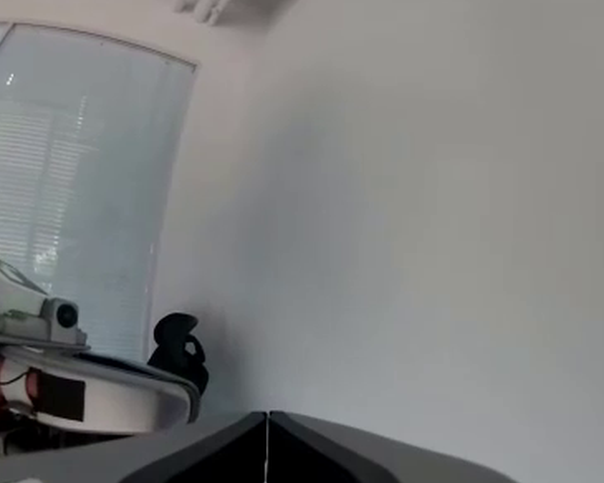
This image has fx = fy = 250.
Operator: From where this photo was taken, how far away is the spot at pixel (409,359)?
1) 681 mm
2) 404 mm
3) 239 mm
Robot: 2) 404 mm
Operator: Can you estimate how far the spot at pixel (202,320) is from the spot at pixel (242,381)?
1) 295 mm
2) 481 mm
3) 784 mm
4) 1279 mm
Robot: 2) 481 mm
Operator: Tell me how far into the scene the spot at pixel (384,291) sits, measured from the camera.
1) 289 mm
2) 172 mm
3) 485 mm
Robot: 3) 485 mm
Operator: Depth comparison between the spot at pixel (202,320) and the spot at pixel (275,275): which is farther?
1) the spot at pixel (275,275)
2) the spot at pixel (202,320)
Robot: 2) the spot at pixel (202,320)
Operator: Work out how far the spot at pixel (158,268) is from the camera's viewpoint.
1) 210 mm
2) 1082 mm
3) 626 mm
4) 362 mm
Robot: 2) 1082 mm
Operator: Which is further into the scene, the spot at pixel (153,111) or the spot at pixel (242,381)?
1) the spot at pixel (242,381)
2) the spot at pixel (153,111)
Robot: 2) the spot at pixel (153,111)
